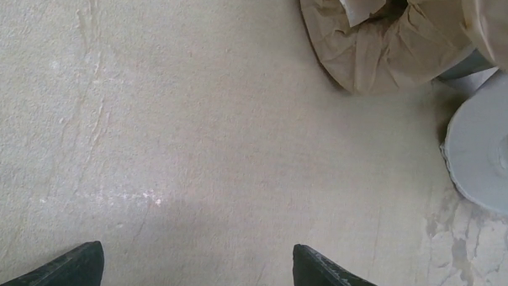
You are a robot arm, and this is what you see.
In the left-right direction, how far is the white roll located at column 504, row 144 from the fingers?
0.224 m right
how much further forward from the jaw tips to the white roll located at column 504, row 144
0.124 m
